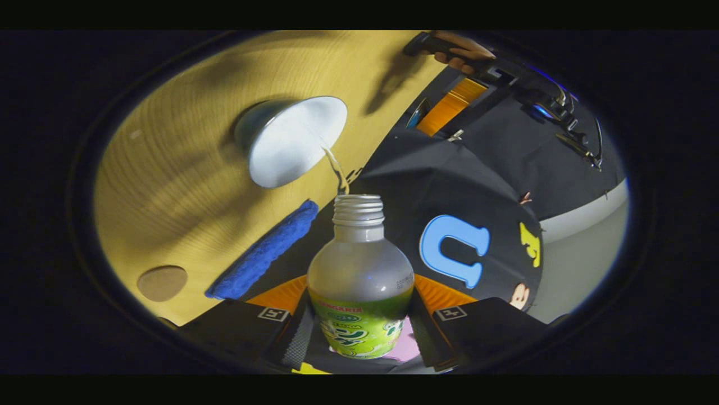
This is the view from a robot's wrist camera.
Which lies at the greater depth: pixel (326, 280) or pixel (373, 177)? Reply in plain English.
Pixel (373, 177), by depth.

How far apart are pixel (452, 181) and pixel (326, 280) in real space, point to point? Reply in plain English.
The distance is about 61.6 cm.

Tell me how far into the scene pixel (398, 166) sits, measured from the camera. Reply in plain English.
62.4 cm from the camera.

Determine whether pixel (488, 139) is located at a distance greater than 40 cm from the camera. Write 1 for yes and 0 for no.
1

